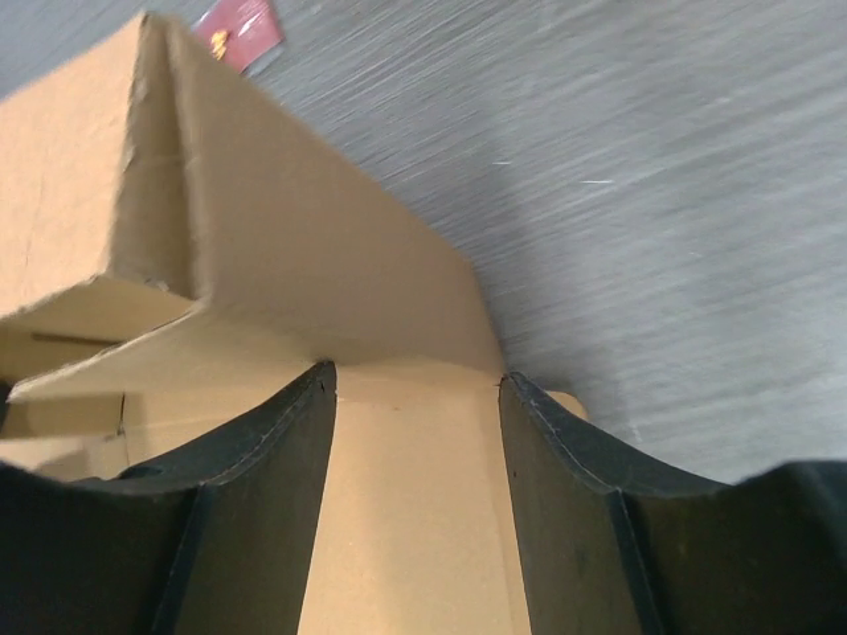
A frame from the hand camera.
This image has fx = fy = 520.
Question: Which way should the gripper move sideways to back away from the small red packet at column 240, row 29, left or right, from the camera's view?
Answer: right

Question: Which side of the image, right or left, is farther from the small red packet at column 240, row 29?
Answer: right

